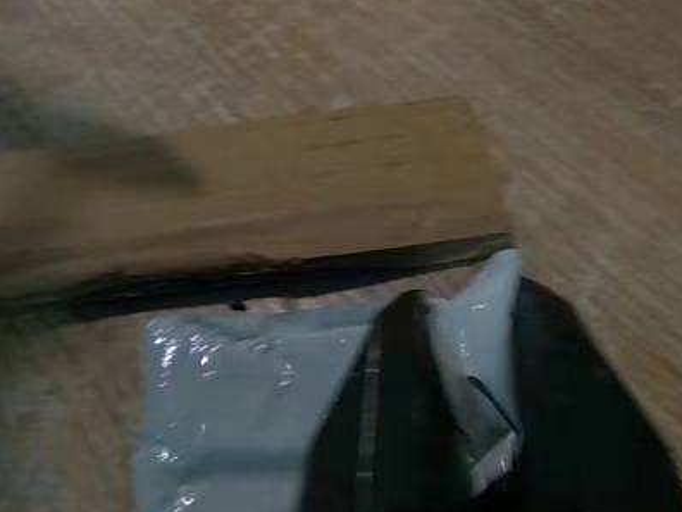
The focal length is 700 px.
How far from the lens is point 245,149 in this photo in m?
0.132

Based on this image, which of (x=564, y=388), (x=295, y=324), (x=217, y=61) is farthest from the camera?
(x=217, y=61)

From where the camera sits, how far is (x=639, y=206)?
116mm

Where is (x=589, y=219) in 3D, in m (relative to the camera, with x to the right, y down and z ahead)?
(0.043, -0.006, 0.116)

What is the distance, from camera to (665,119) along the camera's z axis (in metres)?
0.127

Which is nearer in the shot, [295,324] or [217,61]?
[295,324]

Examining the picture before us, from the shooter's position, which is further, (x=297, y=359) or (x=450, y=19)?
(x=450, y=19)

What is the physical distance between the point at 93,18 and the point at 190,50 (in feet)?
0.099

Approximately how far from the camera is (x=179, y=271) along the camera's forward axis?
0.121 m

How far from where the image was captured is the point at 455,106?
13.4 centimetres

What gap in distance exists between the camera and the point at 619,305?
0.108 metres

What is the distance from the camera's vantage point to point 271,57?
0.497ft

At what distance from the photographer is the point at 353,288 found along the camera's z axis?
12.2 centimetres

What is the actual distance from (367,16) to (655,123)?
0.220 feet

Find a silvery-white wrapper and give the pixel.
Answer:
(248, 440)

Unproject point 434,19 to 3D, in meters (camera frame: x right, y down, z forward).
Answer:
(0.021, -0.052, 0.150)

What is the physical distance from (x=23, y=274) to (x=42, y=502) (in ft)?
0.121

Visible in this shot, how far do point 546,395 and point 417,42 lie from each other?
0.092m
